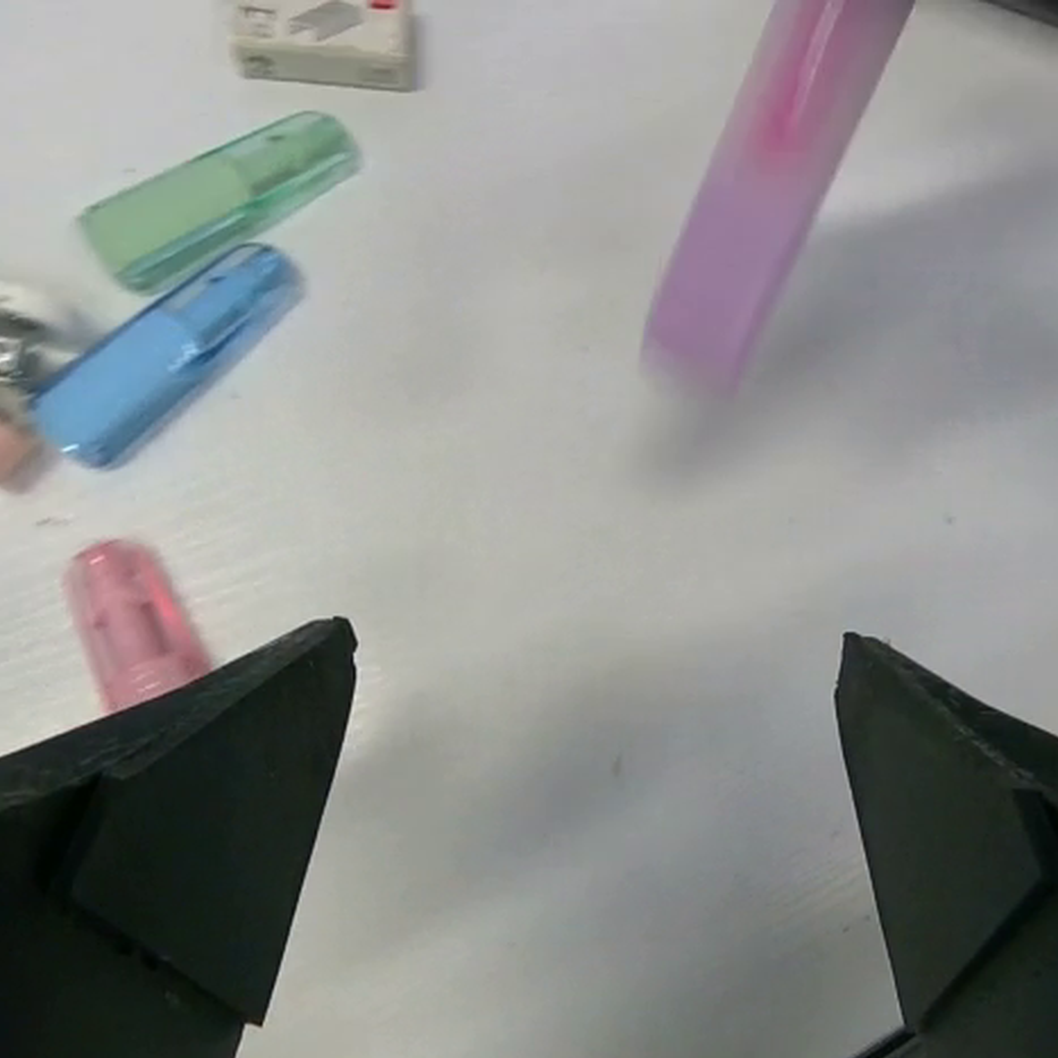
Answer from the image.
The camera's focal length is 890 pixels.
How far is the pink stapler-like clip near (143, 651) from me, looking through this camera? Say it as you would aloud. -> Nine inches
Work out how long the blue case is. Say it as you would aloud. -> Three inches
Checking: how far is the pink stapler-like clip near (143, 651) from the blue case near (114, 397)? Say it as you would aloud. -> Three inches
